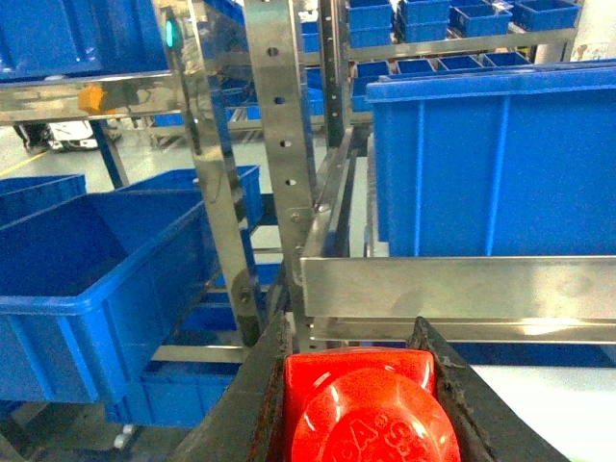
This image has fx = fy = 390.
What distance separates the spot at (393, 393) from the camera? 2.7 inches or so.
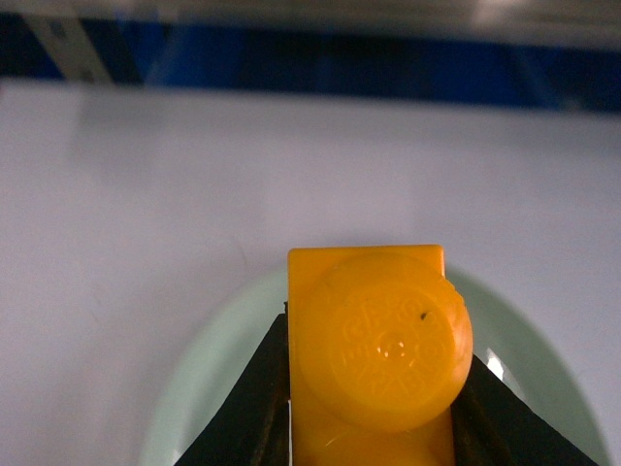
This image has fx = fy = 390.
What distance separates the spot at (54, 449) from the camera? 6.2 inches or so.
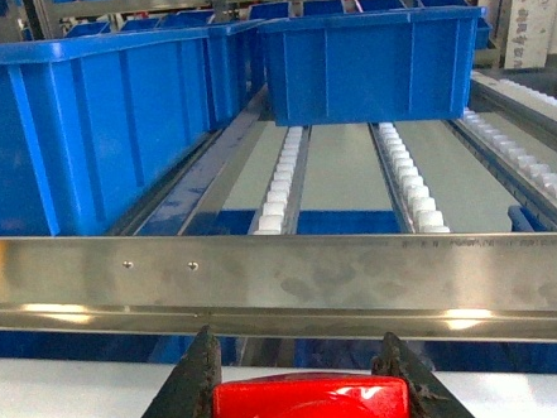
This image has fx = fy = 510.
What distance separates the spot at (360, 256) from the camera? 15.4 inches or so.
